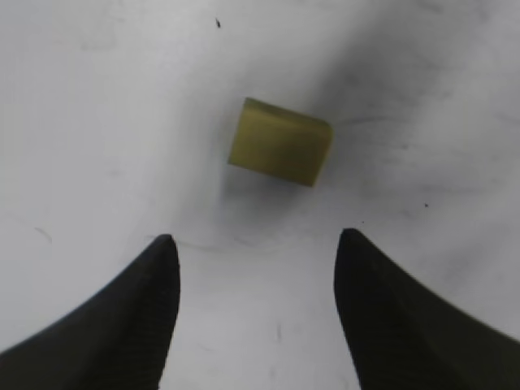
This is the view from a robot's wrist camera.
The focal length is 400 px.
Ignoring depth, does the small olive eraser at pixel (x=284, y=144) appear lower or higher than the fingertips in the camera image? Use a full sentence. In the camera image, the small olive eraser at pixel (x=284, y=144) appears higher than the fingertips.
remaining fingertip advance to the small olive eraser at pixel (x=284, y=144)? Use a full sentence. The gripper's remaining advance to be level with the small olive eraser at pixel (x=284, y=144) is 0.9 inches.
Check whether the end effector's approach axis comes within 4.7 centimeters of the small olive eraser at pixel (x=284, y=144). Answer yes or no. yes
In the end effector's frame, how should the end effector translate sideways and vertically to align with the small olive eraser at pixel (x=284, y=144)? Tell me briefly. Go 0.4 inches right and 1.2 inches up.
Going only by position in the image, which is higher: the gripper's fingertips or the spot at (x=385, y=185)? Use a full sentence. In the image, the spot at (x=385, y=185) appears higher than the gripper's fingertips.
